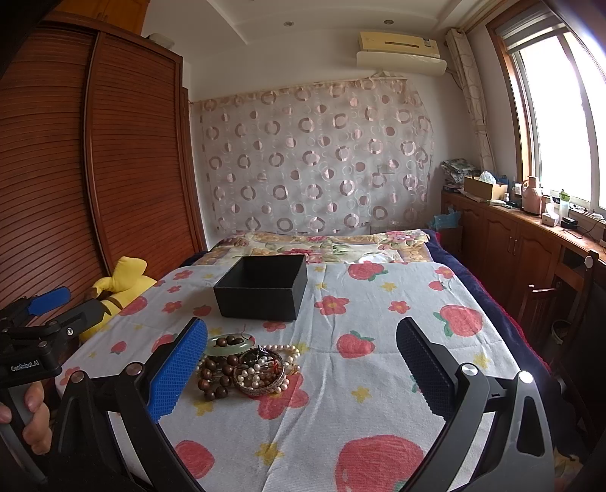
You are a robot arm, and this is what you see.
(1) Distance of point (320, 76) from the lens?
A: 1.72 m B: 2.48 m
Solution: A
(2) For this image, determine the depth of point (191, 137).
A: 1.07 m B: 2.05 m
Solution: B
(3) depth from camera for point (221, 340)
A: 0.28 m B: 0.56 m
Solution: A
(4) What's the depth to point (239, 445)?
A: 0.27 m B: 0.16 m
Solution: B
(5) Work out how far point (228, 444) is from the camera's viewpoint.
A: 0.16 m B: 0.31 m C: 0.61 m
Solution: A
